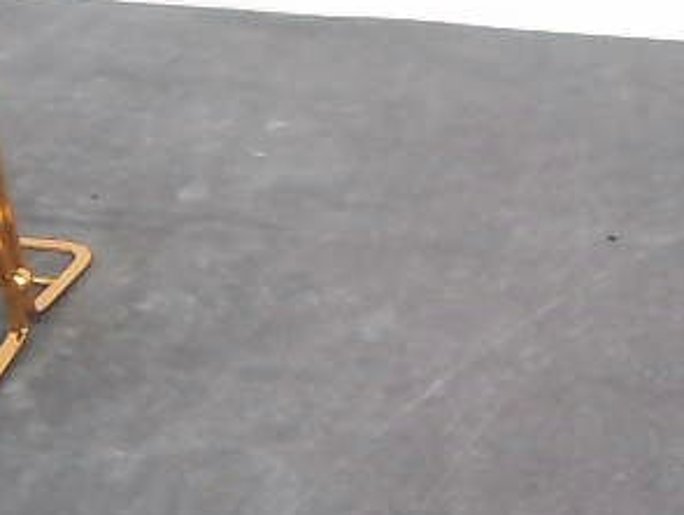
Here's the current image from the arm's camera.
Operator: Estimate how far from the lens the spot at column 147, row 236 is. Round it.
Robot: approximately 0.45 m
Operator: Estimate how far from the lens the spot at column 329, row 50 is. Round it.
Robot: approximately 0.67 m
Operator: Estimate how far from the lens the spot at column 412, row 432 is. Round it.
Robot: approximately 0.33 m
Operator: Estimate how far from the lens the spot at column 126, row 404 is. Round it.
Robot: approximately 0.35 m
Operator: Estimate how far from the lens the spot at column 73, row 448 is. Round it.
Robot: approximately 0.33 m
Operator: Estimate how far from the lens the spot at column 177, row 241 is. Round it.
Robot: approximately 0.45 m
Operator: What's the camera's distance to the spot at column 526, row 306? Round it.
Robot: approximately 0.40 m
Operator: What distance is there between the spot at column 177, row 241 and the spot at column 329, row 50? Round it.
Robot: approximately 0.26 m
